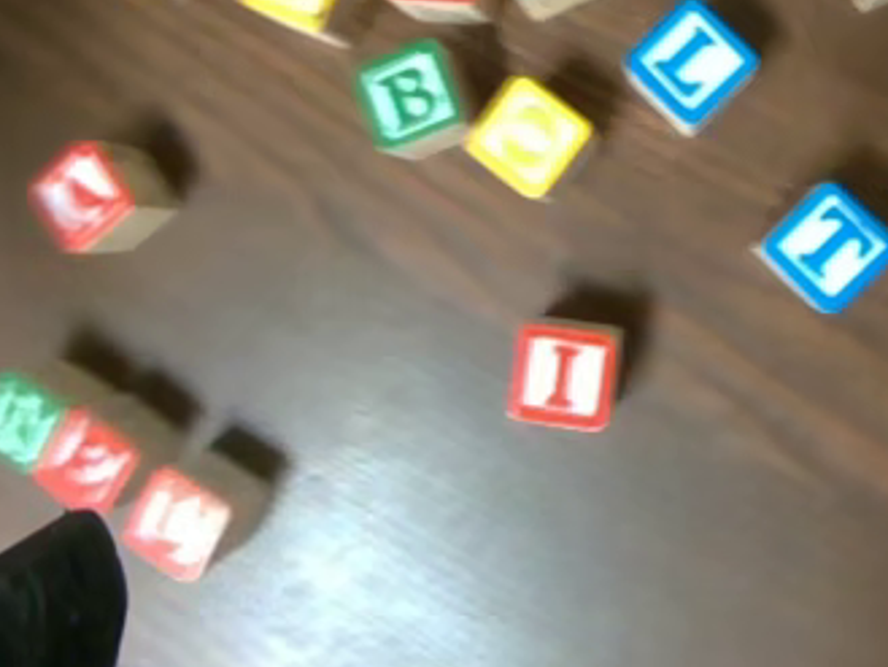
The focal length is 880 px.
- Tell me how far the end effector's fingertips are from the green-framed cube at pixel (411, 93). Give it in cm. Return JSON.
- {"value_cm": 21.3}
